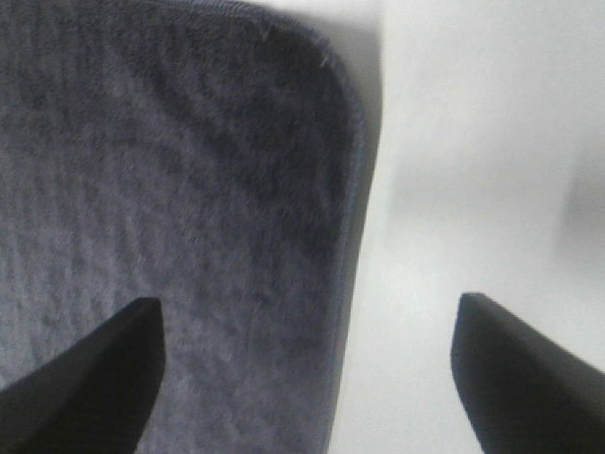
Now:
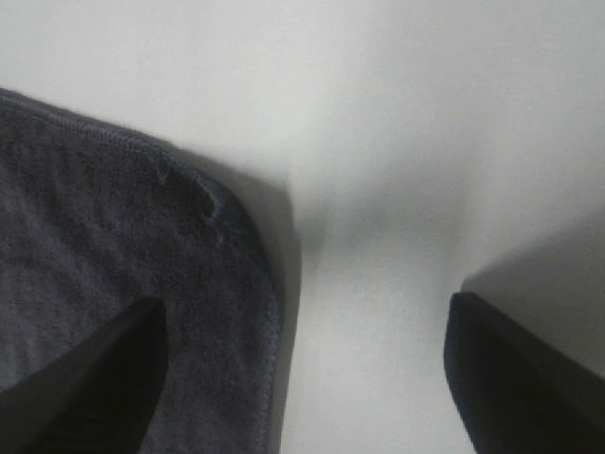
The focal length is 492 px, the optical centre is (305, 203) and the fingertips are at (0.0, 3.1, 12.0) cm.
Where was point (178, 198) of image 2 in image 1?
[278, 51]
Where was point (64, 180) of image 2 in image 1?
[171, 56]
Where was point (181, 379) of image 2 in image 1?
[269, 227]
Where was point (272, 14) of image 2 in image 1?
out of view
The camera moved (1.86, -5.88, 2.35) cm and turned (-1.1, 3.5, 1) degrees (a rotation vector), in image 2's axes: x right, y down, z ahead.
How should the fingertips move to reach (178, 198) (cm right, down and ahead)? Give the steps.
Same point in image 1: (278, 51)
Lens distortion: small
Without the rotation = (278, 51) rotated by (1.1, -3.5, -1) degrees = (245, 40)
Disparity in y = 40 - 198 = -158 px
Pixels from centre = 40 - 203 = -163 px
Depth = (focal length · move down - pixels from centre · move ahead) / disparity = (492 · (-5.88) - (-163) · 2.35) / (-158) = (-2892.96 - (-383.05)) / (-158) = -2509.91 / (-158) = 15.9 cm
Right of the camera = (x - centre x) · depth / focal length = (178 - 305) · 15.9 / 492 = -4.1 cm
Down from the camera = (y - centre y) · depth / focal length = (198 - 203) · 15.9 / 492 = -0.2 cm
From the fingertips = (right, down, depth) - fingertips = (-4.1, -0.2, 15.9) - (0.0, 3.1, 12.0) = (-4.1, -3.3, 3.9) cm
Between the fingers? no
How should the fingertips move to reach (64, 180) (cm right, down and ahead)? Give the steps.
Same point in image 1: (171, 56)
Lens distortion: small
Without the rotation = (171, 56) rotated by (1.1, -3.5, -1) degrees = (134, 45)
Disparity in y = 45 - 180 = -135 px
Pixels from centre = 45 - 203 = -158 px
Depth = (focal length · move down - pixels from centre · move ahead) / disparity = (492 · (-5.88) - (-158) · 2.35) / (-135) = (-2892.96 - (-371.3)) / (-135) = -2521.66 / (-135) = 18.7 cm
Right of the camera = (x - centre x) · depth / focal length = (64 - 305) · 18.7 / 492 = -9.2 cm
Down from the camera = (y - centre y) · depth / focal length = (180 - 203) · 18.7 / 492 = -0.9 cm
From the fingertips = (right, down, depth) - fingertips = (-9.2, -0.9, 18.7) - (0.0, 3.1, 12.0) = (-9.2, -4.0, 6.7) cm
Between the fingers? no
